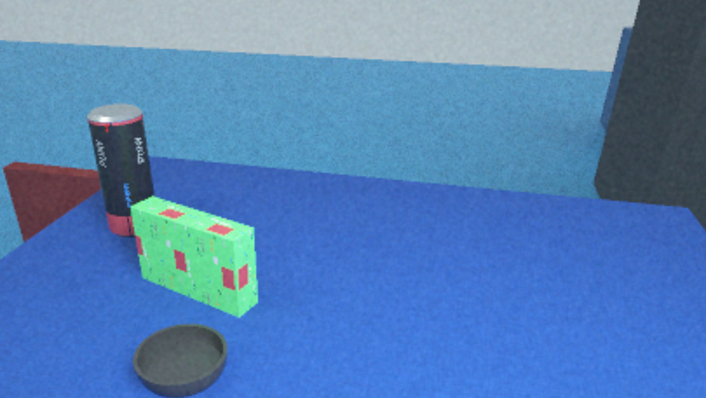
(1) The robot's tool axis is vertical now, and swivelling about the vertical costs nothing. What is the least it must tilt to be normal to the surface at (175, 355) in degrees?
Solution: Approx. 0°
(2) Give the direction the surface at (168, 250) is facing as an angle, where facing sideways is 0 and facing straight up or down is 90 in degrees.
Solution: Approx. 0°
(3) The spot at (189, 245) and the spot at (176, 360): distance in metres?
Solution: Approx. 0.100 m
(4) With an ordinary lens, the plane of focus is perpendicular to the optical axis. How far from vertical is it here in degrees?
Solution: Approx. 25°
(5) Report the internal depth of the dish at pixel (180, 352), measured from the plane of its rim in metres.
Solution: Approx. 0.012 m
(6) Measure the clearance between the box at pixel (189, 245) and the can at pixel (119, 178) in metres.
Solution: Approx. 0.069 m
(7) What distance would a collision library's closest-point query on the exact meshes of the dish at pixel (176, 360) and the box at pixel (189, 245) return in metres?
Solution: Approx. 0.038 m
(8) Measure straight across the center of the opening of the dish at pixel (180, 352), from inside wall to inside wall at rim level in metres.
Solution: Approx. 0.063 m
